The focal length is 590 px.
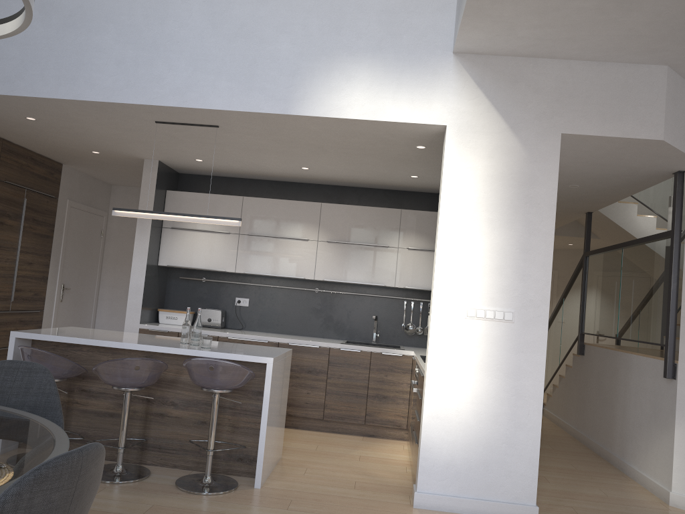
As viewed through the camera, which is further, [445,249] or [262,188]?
[262,188]

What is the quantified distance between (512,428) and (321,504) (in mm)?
1299

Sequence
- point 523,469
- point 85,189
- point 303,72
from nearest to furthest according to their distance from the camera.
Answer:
1. point 523,469
2. point 303,72
3. point 85,189

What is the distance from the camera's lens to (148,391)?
4.18 m

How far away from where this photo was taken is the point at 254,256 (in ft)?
20.1

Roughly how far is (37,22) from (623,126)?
162 inches

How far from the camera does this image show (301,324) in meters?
6.34

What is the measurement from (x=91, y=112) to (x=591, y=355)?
17.5 ft

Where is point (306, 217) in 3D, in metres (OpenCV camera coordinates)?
(-0.38, -0.40, 6.11)

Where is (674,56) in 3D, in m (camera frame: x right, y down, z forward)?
(2.10, -1.27, 3.76)

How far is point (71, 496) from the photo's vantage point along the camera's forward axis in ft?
4.28

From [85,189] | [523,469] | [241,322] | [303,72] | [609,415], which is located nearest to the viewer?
[523,469]

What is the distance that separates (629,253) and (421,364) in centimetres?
240

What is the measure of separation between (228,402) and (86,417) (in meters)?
1.02

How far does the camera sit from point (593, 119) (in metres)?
3.90

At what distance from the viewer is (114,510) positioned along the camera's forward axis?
129 inches

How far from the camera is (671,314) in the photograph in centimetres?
450

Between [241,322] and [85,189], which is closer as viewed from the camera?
[241,322]

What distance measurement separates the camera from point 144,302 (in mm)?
5939

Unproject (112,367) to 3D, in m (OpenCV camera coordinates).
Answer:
(-1.46, 0.70, 3.76)

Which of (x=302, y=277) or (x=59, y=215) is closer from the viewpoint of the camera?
(x=302, y=277)

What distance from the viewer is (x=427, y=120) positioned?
13.1ft

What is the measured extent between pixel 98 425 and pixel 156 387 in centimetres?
49
